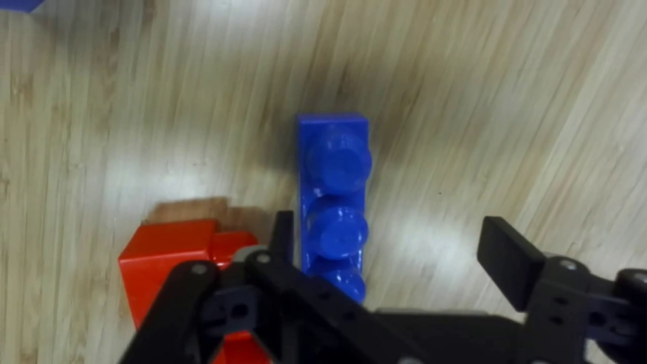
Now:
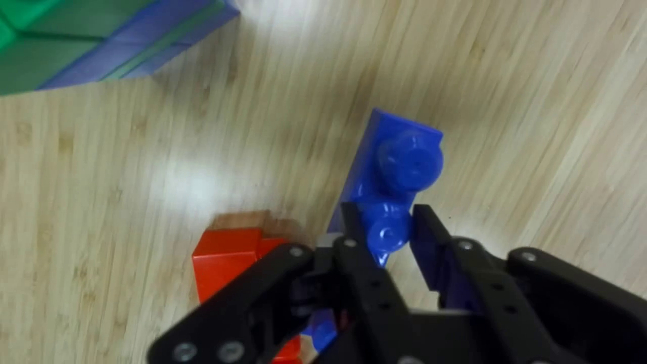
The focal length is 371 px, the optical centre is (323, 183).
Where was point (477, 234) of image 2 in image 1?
[472, 212]
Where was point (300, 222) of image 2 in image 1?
[259, 209]
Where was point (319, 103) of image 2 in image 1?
[271, 51]
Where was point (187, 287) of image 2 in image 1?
[115, 302]
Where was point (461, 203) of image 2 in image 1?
[453, 175]
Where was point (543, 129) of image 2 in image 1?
[546, 80]
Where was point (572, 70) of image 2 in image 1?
[581, 3]
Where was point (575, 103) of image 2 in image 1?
[584, 46]
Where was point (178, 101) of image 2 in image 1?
[76, 51]
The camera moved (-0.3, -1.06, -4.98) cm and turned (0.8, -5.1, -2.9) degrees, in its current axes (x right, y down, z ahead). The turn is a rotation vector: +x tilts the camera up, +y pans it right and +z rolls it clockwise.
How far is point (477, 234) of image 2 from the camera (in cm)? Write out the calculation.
In image 1: (472, 212)
Lens distortion: small
Without the rotation = (472, 212) rotated by (-0.8, 5.1, 2.9) degrees = (510, 227)
Shift in x = 510 − 477 = 33 px
Pixels from centre = 510 − 323 = 187 px
Depth = (focal length × move right − pixels from centre × move ahead) / shift = (371 × (-0.3) − 187 × (-4.98)) / 33 = (-111.3 − (-931.26)) / 33 = 819.96 / 33 = 24.8 cm
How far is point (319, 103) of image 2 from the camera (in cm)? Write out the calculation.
In image 1: (271, 51)
Lens distortion: small
Without the rotation = (271, 51) rotated by (-0.8, 5.1, 2.9) degrees = (311, 56)
Shift in y = 56 − 103 = -47 px
Pixels from centre = 56 − 183 = -127 px
Depth = (focal length × move down − pixels from centre × move ahead) / shift = (371 × (-1.06) − (-127) × (-4.98)) / (-47) = (-393.26 − 632.46) / (-47) = -1025.72 / (-47) = 21.8 cm
